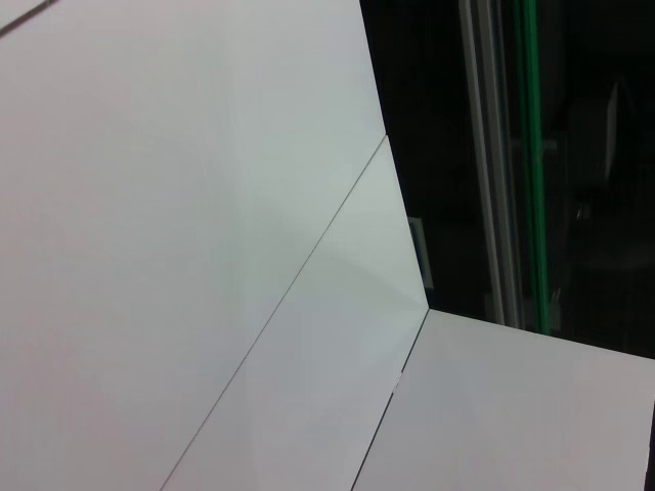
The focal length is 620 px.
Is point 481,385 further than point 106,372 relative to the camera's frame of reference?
Yes

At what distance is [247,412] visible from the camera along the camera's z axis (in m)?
0.655

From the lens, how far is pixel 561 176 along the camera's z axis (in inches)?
88.90

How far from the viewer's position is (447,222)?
2.484m

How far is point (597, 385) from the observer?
0.949 meters

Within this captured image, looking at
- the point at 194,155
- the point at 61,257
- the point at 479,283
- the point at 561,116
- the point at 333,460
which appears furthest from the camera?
the point at 479,283

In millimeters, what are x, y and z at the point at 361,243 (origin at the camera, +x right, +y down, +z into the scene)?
(56, -7, 855)

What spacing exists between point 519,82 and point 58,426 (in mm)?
1864

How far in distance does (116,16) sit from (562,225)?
225.2 cm

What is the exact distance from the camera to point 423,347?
3.466ft

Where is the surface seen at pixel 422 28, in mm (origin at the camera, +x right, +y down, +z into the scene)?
(325, -710, 2016)

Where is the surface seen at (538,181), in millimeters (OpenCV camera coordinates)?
(764, -236, 2198)

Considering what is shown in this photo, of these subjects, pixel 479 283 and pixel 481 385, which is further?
pixel 479 283

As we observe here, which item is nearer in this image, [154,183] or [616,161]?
[154,183]

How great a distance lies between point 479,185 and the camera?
2.260m

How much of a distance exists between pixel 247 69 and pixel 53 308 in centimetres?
28.8

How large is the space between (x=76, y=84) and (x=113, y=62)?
1.48 inches

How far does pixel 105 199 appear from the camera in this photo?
467 mm

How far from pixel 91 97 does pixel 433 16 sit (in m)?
1.725

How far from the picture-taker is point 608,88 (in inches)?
82.28

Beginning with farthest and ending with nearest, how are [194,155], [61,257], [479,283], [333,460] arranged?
[479,283] → [333,460] → [194,155] → [61,257]

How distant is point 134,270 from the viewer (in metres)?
0.499

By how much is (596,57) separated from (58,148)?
6.642 ft
